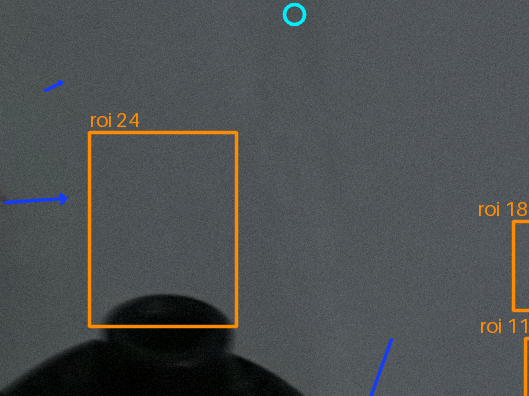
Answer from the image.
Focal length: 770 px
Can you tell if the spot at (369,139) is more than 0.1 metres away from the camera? Yep.
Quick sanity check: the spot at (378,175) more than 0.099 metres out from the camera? Yep.
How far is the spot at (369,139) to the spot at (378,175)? 0.011 metres.
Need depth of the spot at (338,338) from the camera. 0.231 metres.
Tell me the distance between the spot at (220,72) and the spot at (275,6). 0.027 metres.
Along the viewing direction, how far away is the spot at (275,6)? 0.246 metres.
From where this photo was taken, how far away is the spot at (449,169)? 0.243 metres.
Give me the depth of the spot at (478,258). 0.240 metres.
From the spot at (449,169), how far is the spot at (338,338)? 0.062 metres.
